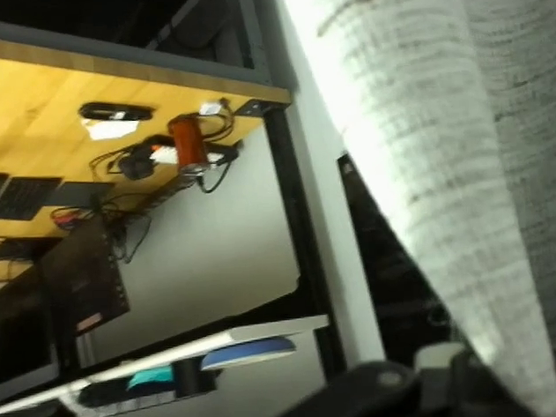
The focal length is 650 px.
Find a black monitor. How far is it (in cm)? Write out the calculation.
Location: (18, 309)
Edges: (13, 279), (26, 373)
Span in the image = sqrt((26 - 13)^2 + (373 - 279)^2) = 95 px
Actual span: about 41.3 cm
Depth = focal length * actual span / span in the image = 650 * 41.3 / 95 = 282.6 cm
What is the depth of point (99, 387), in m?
2.127
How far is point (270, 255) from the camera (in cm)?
207.6
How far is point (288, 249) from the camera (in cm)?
201.7
